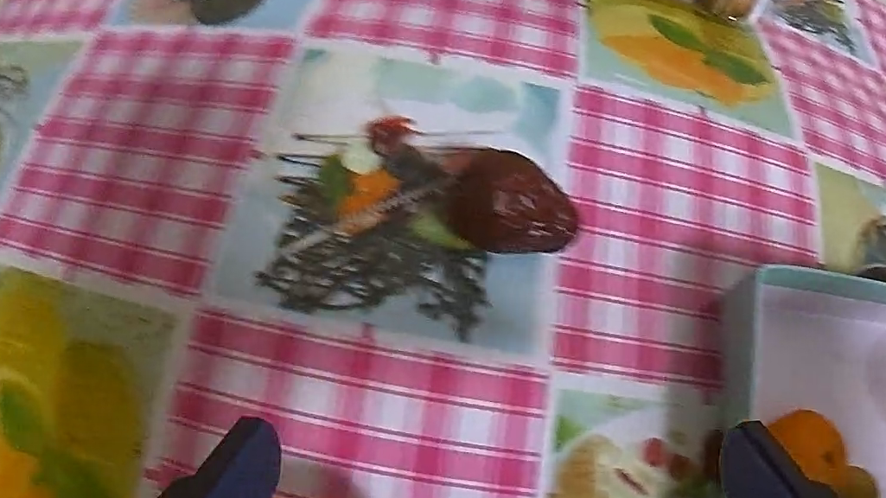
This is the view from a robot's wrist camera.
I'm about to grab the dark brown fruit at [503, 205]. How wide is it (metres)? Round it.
Approx. 0.04 m
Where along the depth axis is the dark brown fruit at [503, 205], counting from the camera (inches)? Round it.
Approx. 6 in
